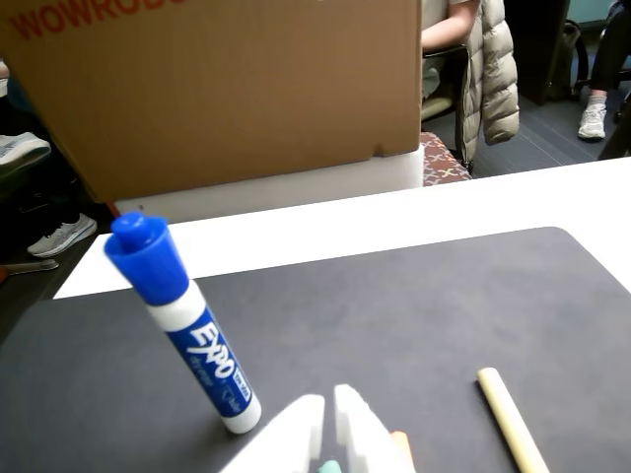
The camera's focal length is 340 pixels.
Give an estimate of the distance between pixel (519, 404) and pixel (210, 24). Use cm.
Estimated: 36.9 cm.
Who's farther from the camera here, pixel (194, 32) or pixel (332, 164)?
Pixel (332, 164), it's more distant.
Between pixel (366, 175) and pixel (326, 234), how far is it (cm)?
Approximately 18.9 cm.
